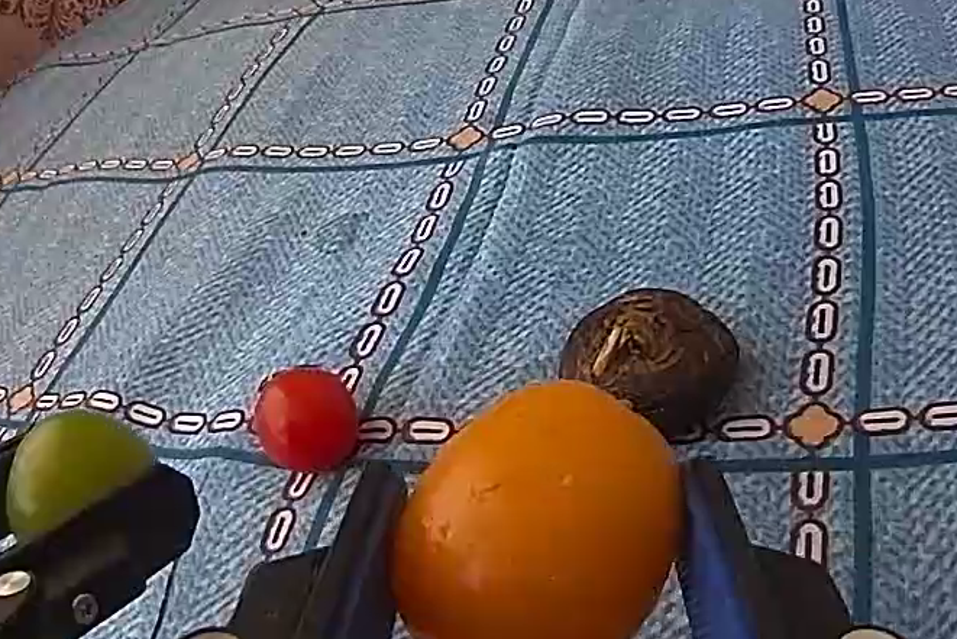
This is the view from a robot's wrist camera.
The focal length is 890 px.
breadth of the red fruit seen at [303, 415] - 2.7 cm
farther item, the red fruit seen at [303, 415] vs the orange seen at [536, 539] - The red fruit
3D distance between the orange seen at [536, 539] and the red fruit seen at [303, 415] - 12.6 cm
